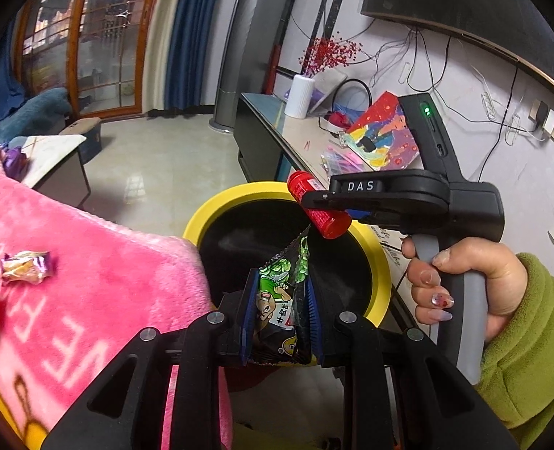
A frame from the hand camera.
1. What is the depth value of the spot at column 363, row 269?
312mm
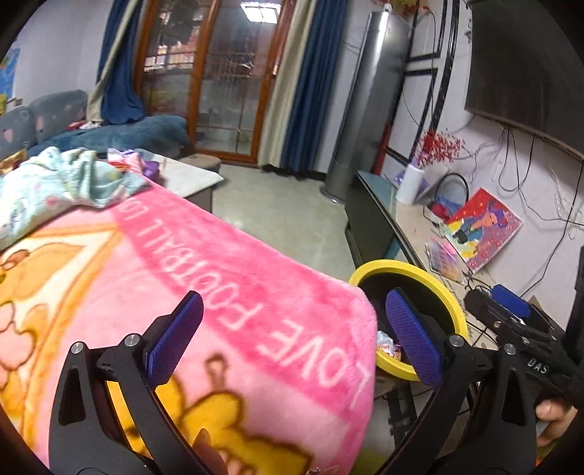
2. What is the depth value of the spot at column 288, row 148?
1984mm
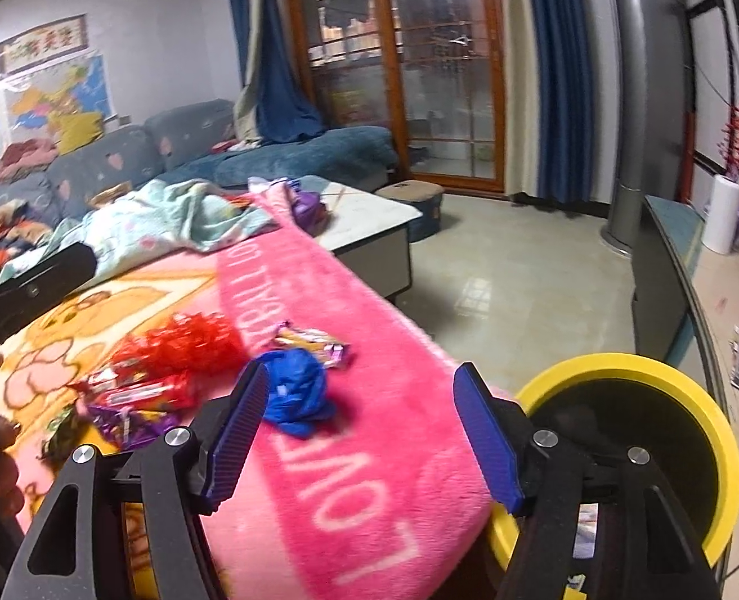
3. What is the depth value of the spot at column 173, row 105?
2482mm
